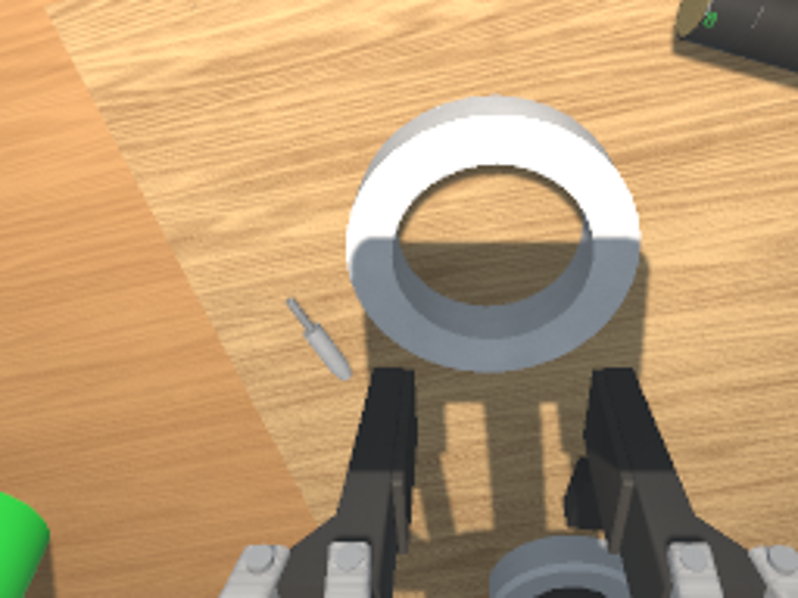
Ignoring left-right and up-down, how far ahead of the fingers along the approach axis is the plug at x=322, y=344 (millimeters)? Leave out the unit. 101
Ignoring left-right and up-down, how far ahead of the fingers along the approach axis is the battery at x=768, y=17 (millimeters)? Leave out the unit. 88
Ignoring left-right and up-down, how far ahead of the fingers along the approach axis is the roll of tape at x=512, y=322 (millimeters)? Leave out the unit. 96
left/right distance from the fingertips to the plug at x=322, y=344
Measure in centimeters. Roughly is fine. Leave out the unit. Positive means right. -7
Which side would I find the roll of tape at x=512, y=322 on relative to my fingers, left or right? right
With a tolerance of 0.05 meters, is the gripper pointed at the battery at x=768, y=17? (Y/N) N
